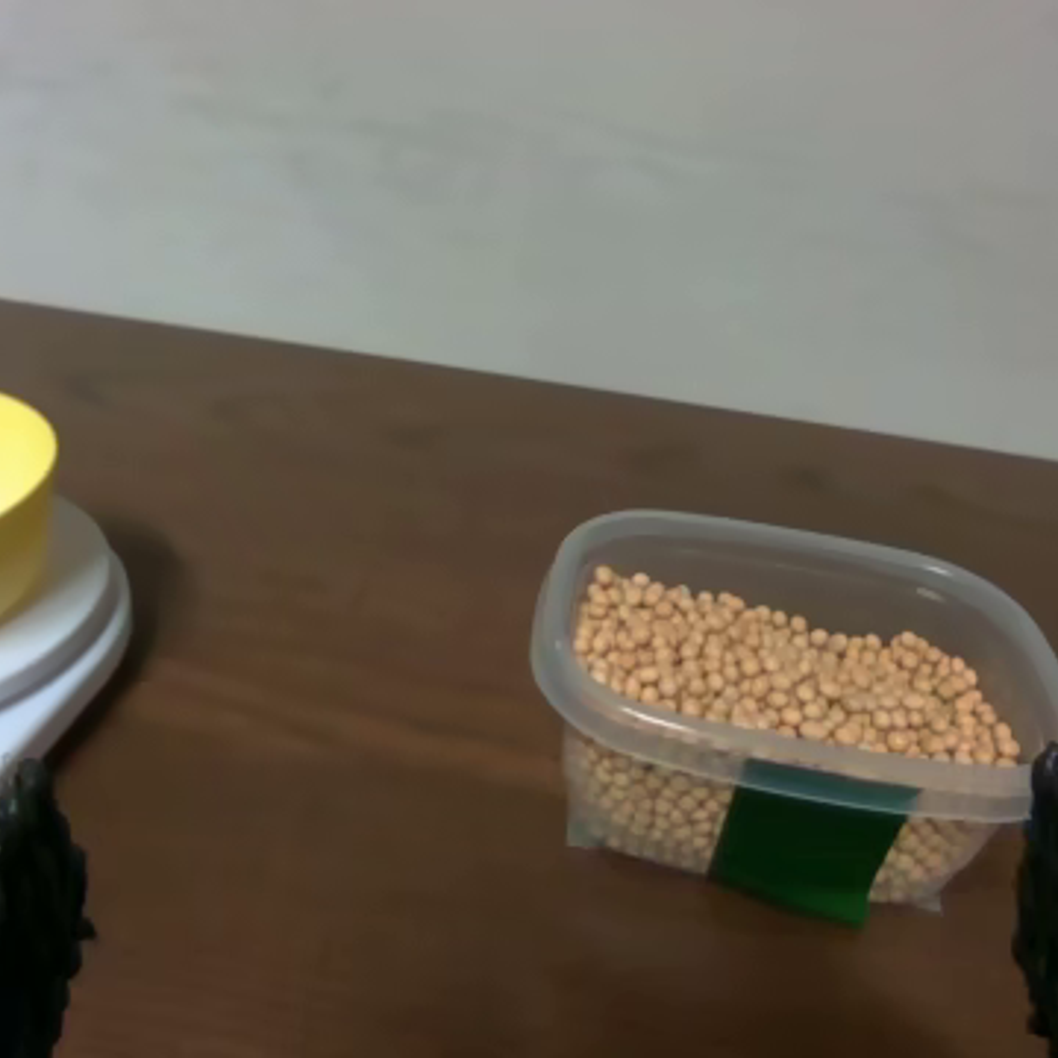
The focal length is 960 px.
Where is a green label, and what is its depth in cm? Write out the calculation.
Position in the image: (806, 847)
Edges: (728, 807), (882, 858)
Apparent span = √((882 - 728)² + (858 - 807)²) = 162 px
Physical span ≈ 4.6 cm
Depth = focal length · physical span / apparent span = 960 · 4.6 / 162 = 27.3 cm
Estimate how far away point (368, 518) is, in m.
0.451
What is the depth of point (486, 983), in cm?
25.7
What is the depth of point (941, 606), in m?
0.316
